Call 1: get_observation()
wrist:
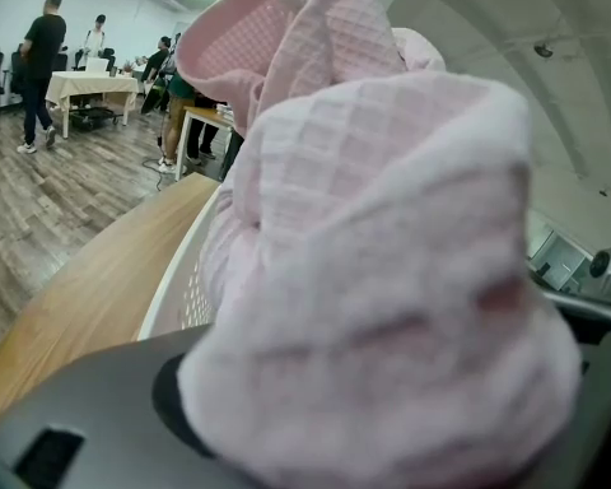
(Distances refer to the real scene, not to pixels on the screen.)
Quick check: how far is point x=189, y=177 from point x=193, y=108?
~151.1 centimetres
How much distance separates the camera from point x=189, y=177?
~60.0 centimetres
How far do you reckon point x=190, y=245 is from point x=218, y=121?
~176.2 centimetres
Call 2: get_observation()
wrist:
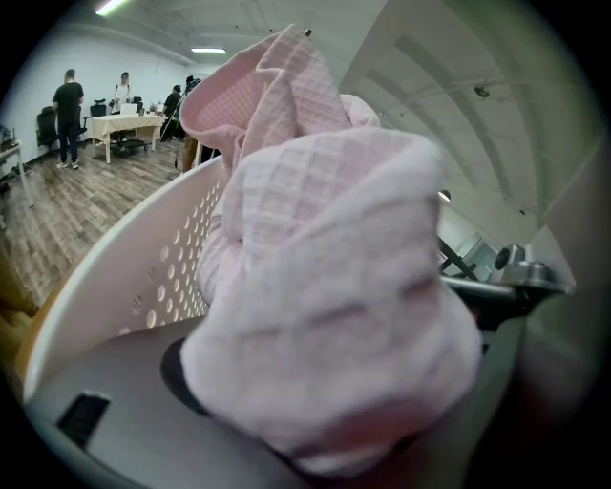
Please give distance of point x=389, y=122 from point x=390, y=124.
~10.1 centimetres
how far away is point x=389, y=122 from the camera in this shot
~366.0 centimetres
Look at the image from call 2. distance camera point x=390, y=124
~372.9 centimetres
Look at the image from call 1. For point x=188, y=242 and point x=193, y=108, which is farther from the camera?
point x=193, y=108
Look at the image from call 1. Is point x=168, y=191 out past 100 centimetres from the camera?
no
